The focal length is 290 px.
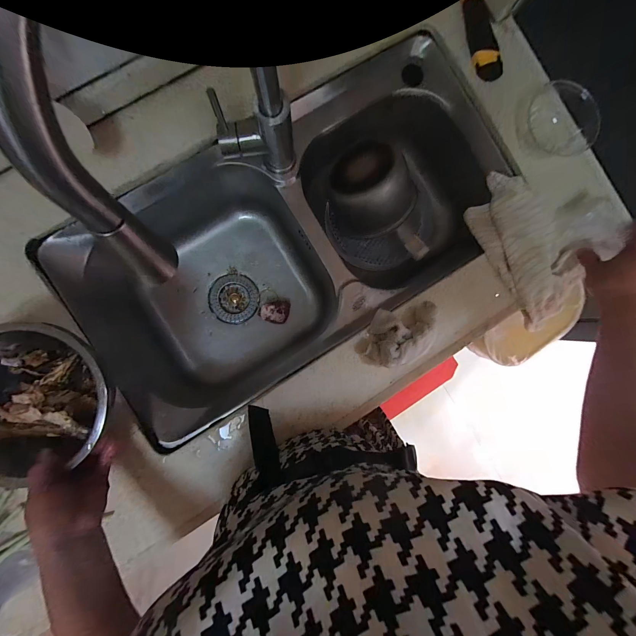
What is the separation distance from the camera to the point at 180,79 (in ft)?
1.427

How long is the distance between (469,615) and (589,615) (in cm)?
4.9

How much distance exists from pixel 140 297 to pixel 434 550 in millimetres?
608

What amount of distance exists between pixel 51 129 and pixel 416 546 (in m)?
0.275

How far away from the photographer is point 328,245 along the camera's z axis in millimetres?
520

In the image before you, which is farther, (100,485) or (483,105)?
(483,105)

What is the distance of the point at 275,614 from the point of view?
159 mm

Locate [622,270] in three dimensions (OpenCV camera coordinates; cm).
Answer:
(40.7, -6.3, 39.3)

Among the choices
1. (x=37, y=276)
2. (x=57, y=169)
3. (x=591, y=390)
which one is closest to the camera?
(x=57, y=169)

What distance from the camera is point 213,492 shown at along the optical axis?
438mm

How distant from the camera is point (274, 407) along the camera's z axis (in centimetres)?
45.1

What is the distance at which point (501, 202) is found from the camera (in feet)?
1.629

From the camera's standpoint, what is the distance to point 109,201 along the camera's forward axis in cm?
19.6

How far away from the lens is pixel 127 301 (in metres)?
0.549

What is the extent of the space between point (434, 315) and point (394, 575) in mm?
361

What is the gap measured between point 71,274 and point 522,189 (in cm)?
73.5

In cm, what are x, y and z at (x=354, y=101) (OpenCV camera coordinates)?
(6.7, -39.7, 54.0)

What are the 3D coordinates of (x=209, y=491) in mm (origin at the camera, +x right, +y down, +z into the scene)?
(-161, 259, 438)

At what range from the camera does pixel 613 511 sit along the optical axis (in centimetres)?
16.7

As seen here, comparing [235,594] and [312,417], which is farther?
[312,417]

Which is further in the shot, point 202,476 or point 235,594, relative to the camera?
point 202,476

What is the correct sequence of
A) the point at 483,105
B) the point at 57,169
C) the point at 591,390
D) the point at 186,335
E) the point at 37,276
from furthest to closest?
the point at 186,335 → the point at 483,105 → the point at 37,276 → the point at 591,390 → the point at 57,169
